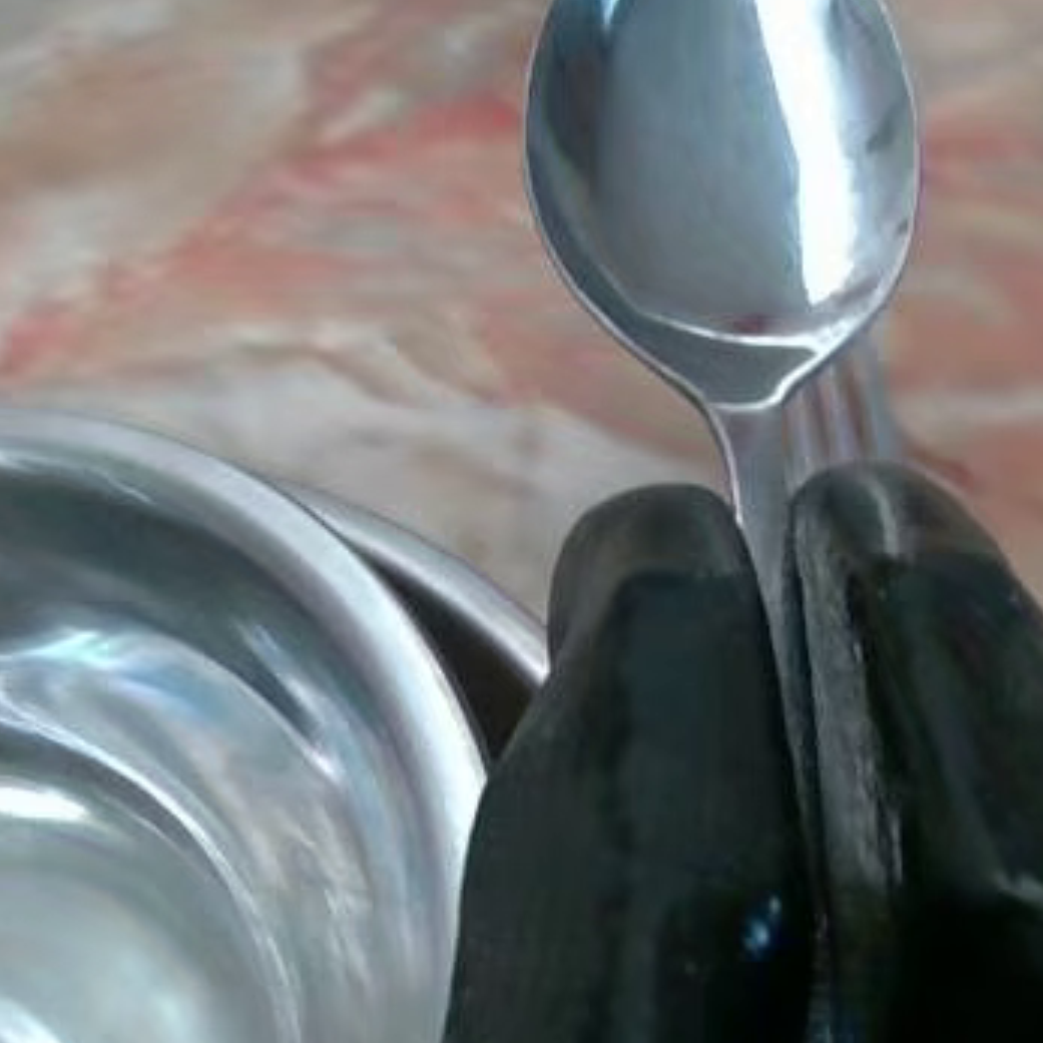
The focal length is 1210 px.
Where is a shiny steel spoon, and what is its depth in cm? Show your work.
Position in the image: (719, 133)
Endpoints: (596, 314), (915, 109)
Apparent size = √((915 − 596)² + (314 − 109)²) = 379 px
Actual size ≈ 4.1 cm
Distance = focal length × actual size / apparent size = 1210 × 4.1 / 379 = 13.1 cm
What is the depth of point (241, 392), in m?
0.226
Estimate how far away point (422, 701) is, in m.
0.109
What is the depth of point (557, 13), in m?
0.124
